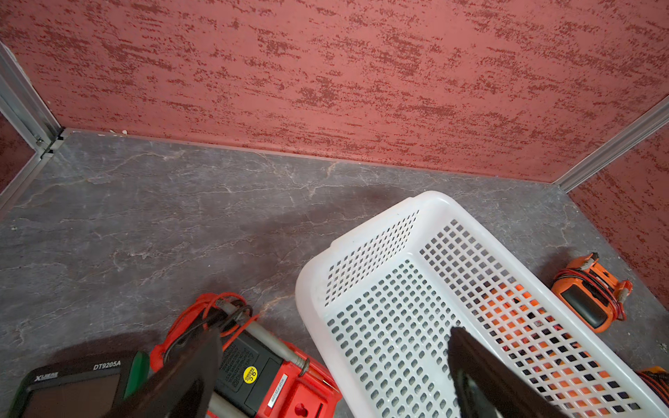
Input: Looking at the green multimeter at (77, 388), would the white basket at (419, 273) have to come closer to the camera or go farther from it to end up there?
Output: closer
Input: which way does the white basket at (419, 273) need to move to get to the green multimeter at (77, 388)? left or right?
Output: left
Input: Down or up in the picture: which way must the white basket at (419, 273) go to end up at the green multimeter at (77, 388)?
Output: down
